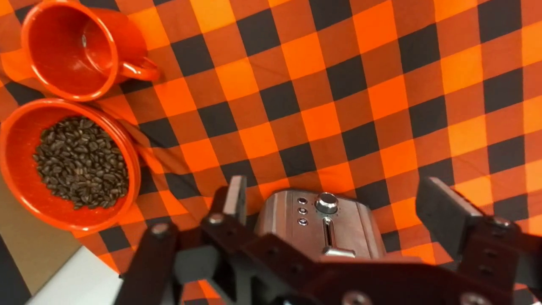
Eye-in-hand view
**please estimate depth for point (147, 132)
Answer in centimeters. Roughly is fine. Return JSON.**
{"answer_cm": 40}

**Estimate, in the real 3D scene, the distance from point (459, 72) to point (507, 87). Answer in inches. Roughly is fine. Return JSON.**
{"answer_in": 2}

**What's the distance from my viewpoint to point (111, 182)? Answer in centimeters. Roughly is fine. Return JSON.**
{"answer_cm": 39}

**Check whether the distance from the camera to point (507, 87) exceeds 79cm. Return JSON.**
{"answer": false}

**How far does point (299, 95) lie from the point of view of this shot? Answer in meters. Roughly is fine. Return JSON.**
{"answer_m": 0.37}

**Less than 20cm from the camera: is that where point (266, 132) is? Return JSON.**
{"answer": false}

